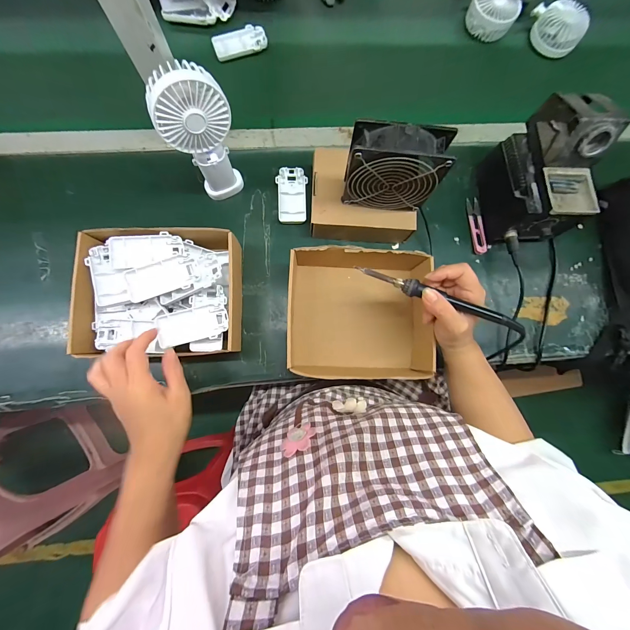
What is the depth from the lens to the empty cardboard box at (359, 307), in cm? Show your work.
Edges: (286, 334), (434, 334)
Actual size across the view ≈ 23.2 cm
Size in pixels = 434 − 286 = 148 px
Focal length ≈ 280 px
Depth = focal length × actual size ÷ size in pixels = 280 × 23.2 ÷ 148 = 43.9 cm
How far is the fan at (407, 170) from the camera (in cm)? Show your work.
Edges: (346, 164), (453, 164)
Actual size across the view ≈ 14.3 cm
Size in pixels = 453 − 346 = 107 px
Depth = focal length × actual size ÷ size in pixels = 280 × 14.3 ÷ 107 = 37.4 cm
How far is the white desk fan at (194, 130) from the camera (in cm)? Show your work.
Edges: (153, 70), (242, 188)
Actual size across the view ≈ 20.3 cm
Size in pixels = √((242 − 153)² + (188 − 70)²) = 148 px
Depth = focal length × actual size ÷ size in pixels = 280 × 20.3 ÷ 148 = 38.4 cm
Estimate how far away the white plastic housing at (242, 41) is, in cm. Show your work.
Edges: (214, 51), (265, 33)
Actual size across the view ≈ 10.1 cm
Size in pixels = √((265 − 214)² + (51 − 33)²) = 54 px
Depth = focal length × actual size ÷ size in pixels = 280 × 10.1 ÷ 54 = 52.4 cm
